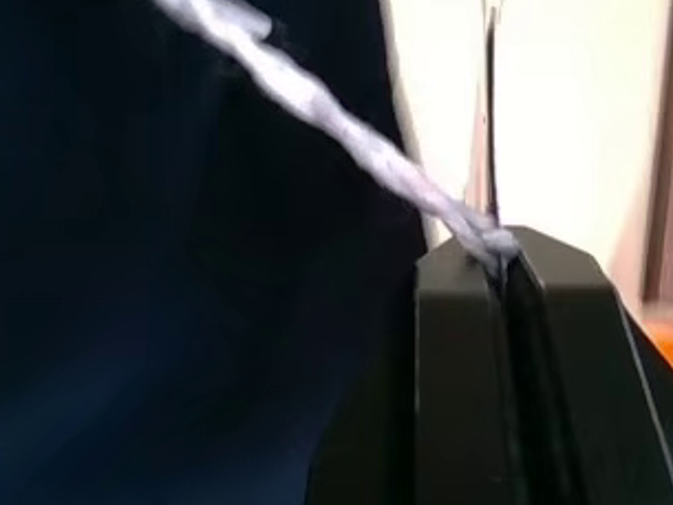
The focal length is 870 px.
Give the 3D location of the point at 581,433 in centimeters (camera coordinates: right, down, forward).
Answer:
(1.8, 1.3, 6.3)

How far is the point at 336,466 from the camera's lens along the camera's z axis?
0.213 feet

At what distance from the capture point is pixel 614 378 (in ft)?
0.220

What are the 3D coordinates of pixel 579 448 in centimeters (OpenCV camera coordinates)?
(1.7, 1.4, 6.2)

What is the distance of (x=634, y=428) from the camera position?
0.208 ft

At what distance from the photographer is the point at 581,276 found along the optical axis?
78mm

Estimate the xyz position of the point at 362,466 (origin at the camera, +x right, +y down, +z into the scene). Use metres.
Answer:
(0.002, 0.015, 0.065)

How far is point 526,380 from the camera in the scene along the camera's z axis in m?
0.072

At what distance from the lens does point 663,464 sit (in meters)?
0.061

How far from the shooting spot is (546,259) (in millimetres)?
82

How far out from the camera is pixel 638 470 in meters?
0.061

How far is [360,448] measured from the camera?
6.6 centimetres
